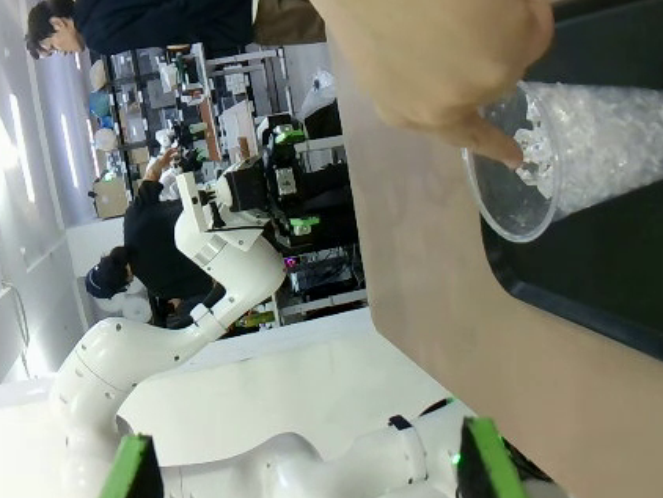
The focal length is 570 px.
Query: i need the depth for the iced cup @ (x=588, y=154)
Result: 284 mm
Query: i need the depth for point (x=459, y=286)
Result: 830 mm
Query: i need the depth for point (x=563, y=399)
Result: 588 mm
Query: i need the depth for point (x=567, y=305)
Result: 549 mm
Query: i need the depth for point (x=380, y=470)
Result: 847 mm
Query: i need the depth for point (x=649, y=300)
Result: 423 mm
